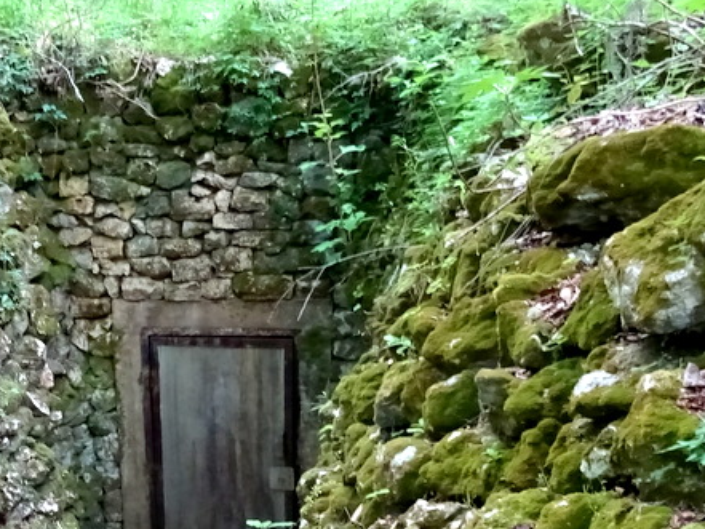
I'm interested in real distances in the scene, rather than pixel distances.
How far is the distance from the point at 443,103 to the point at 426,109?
1.26 ft

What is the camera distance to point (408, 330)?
3161mm

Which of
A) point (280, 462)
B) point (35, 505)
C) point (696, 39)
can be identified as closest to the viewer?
point (696, 39)

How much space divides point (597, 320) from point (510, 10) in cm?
305

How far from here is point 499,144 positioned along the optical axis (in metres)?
3.48

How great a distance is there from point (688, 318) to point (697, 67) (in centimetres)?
128

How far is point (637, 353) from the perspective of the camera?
1.97 meters

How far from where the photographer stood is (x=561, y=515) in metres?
1.83

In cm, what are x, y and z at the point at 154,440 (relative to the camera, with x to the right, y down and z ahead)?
(-124, 110, 536)

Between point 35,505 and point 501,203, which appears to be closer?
point 501,203

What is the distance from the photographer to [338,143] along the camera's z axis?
4907 mm

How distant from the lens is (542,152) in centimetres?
292

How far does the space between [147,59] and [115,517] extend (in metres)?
2.79

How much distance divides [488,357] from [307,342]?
108 inches

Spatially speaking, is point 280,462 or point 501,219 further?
point 280,462

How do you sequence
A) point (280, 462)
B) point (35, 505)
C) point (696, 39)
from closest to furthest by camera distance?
point (696, 39)
point (35, 505)
point (280, 462)

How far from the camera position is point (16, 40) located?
493cm

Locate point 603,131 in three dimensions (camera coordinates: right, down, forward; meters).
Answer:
(0.76, -0.40, 2.73)

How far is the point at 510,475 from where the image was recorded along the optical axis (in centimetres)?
211

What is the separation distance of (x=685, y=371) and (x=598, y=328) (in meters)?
0.31

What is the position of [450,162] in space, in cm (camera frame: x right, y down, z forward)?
(42, -43, 385)

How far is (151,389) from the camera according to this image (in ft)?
17.4

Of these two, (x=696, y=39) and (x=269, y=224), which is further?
(x=269, y=224)
